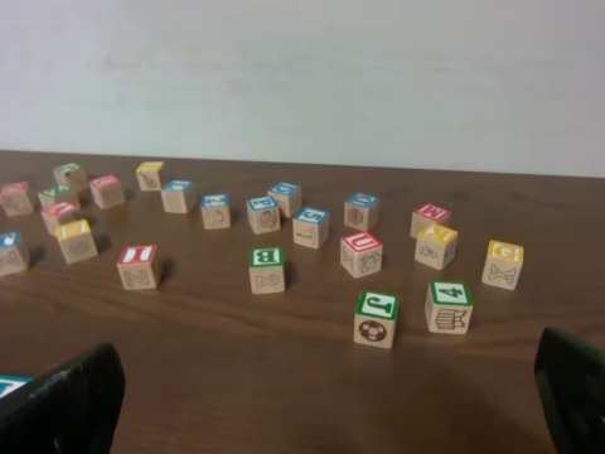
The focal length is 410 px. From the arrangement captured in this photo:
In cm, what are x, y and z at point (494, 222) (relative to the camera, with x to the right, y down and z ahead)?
(22.5, -0.5, 46.8)

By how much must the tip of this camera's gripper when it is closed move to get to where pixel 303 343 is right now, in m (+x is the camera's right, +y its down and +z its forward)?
(-0.003, 0.057, 0.228)

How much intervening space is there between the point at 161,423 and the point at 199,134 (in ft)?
1.529

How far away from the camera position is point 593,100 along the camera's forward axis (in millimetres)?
522

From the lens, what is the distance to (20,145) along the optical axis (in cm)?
71.2

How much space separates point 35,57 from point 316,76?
0.431m

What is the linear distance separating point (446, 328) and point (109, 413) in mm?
285

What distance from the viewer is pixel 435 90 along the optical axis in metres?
0.551

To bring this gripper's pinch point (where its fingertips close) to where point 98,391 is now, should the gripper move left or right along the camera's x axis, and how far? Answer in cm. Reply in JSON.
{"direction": "left", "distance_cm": 4.5}

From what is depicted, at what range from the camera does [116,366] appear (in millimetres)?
93

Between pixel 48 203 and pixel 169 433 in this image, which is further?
pixel 48 203

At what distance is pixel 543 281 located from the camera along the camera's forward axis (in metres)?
0.375

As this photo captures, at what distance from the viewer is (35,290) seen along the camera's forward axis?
15.40 inches

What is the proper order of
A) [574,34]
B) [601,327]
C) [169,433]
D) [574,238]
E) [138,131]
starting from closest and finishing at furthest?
[169,433] < [601,327] < [574,238] < [574,34] < [138,131]

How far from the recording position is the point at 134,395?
0.289 m

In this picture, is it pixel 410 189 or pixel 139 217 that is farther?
pixel 410 189

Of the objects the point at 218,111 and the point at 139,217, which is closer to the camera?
the point at 139,217

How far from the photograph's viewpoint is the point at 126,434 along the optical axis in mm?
265

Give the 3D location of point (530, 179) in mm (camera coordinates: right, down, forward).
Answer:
(324, -67, 566)

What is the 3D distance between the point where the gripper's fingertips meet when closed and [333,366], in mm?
221

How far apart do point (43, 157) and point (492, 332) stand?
71.3cm

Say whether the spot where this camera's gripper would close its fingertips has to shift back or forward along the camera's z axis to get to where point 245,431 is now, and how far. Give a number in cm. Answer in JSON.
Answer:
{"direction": "forward", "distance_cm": 16.7}

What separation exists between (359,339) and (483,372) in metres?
0.093

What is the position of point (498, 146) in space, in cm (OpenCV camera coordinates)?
(28.2, -11.5, 57.3)

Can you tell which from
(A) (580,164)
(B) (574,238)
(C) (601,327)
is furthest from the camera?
(A) (580,164)

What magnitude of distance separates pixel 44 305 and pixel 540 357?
1.323ft

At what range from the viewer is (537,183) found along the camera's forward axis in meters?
0.553
